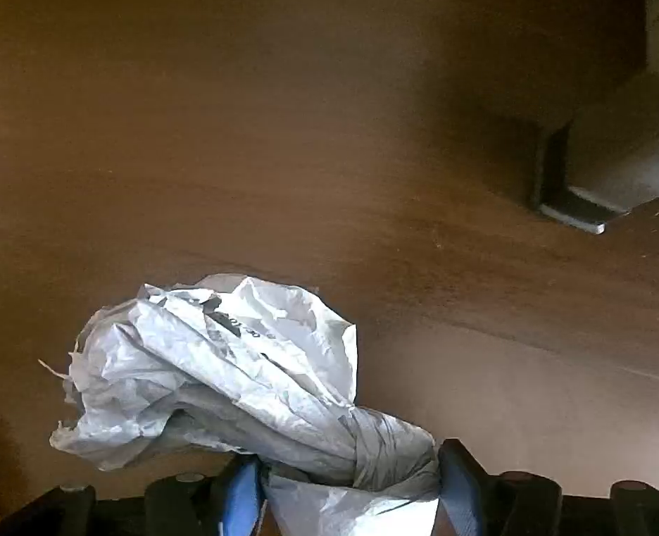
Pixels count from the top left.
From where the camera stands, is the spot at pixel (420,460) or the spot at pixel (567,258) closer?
The spot at pixel (420,460).
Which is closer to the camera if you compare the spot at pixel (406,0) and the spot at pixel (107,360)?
The spot at pixel (107,360).
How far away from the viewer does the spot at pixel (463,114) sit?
21.6 centimetres.
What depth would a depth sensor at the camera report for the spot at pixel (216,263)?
19.6 centimetres.
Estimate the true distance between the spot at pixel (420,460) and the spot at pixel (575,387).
10.8 centimetres.
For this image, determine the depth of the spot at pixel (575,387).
20.5 centimetres.
